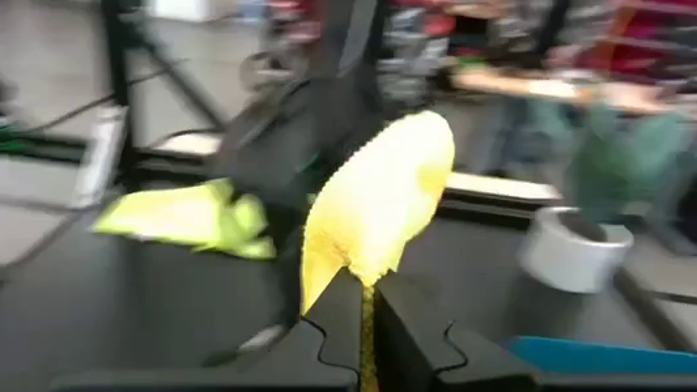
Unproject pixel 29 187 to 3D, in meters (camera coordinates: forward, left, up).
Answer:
(2.040, 1.635, 0.045)

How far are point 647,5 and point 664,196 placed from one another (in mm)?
1829

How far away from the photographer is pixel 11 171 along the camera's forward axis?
215.0cm

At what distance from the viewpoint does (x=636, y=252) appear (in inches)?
93.46

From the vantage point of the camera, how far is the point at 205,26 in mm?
5105

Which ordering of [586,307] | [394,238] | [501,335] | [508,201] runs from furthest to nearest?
[508,201]
[586,307]
[501,335]
[394,238]

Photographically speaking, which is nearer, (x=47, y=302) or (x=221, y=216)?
(x=47, y=302)

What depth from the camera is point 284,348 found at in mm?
62

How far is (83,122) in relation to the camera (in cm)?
274.1

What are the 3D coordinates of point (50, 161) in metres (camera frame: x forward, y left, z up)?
(0.642, 0.478, 0.056)

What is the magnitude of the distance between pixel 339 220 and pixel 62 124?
319.5cm

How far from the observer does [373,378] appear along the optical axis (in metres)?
0.092

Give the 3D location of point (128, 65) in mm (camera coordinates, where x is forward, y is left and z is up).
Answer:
(570, 305, 181)

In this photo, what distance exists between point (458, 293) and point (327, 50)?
1.049 ft

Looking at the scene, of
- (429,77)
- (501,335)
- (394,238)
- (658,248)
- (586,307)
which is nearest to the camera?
(394,238)

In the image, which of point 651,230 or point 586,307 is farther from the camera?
point 651,230

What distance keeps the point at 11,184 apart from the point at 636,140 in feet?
8.426

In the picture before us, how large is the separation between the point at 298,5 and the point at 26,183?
65.58 inches

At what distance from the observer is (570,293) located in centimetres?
54.6

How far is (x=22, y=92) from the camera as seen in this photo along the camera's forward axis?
2.949 meters

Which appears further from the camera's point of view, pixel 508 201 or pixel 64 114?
pixel 64 114

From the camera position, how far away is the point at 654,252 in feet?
7.888

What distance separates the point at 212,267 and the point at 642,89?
101.44 inches
